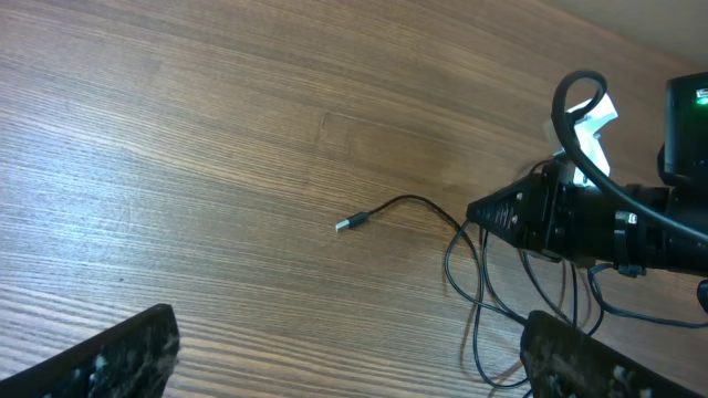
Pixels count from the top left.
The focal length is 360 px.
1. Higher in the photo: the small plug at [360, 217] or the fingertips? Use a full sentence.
The small plug at [360, 217] is higher in the photo.
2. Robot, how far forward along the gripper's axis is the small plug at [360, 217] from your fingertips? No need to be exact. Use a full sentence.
The approach depth from the fingertips to the small plug at [360, 217] is about 10 in.
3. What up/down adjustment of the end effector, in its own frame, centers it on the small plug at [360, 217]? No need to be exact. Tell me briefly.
Move the gripper 4 in down.
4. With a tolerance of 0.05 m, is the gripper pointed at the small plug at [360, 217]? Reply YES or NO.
NO
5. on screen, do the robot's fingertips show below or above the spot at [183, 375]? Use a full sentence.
The robot's fingertips appear above the spot at [183, 375] in the image.
